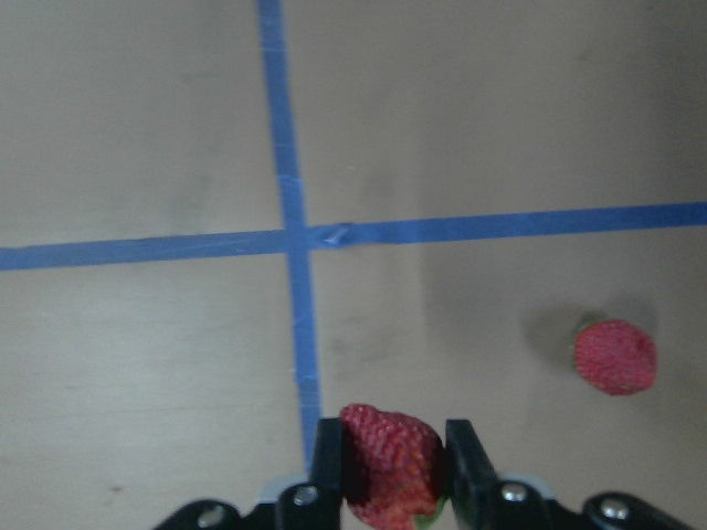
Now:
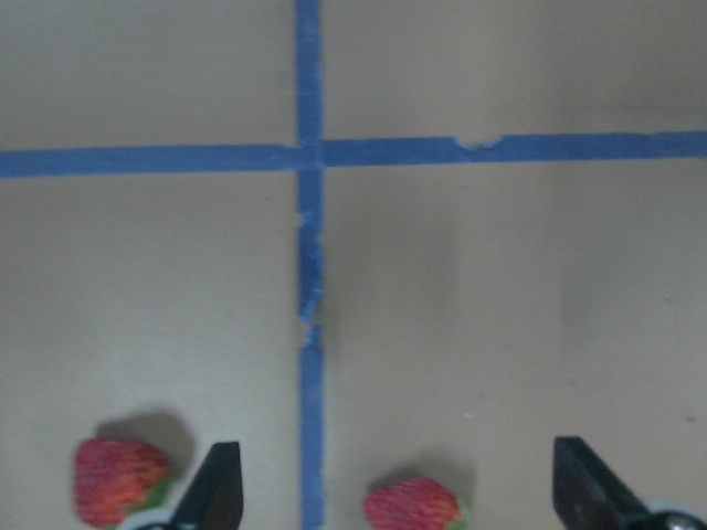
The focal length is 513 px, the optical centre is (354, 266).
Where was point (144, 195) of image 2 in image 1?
out of view
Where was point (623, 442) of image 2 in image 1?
[56, 509]
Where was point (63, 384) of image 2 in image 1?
out of view
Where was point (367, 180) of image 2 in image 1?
out of view
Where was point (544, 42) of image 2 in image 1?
out of view
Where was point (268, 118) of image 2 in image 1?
out of view
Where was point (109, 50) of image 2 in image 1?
out of view
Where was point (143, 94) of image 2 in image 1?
out of view
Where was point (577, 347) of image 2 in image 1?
out of view
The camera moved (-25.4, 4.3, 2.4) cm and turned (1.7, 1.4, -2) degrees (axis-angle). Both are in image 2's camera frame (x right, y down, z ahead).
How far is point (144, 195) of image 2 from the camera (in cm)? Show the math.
Same point in image 1: out of view, so can't triangulate
Estimated depth ~ 18.8 cm
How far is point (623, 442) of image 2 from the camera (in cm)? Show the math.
Same point in image 1: (56, 509)
Lens distortion: small
With the camera's turn undone = (56, 509) rotated by (-1.7, -1.4, 2) degrees = (26, 521)
Parallax in x = 26 - 623 = -597 px
Pixels from centre = 26 - 354 = -328 px
Depth = (focal length * move right - pixels from centre * move ahead) / parallax = (513 * (-25.4) - (-328) * 2.4) / (-597) = (-13030.2 - (-787.2)) / (-597) = -12243 / (-597) = 20.5 cm
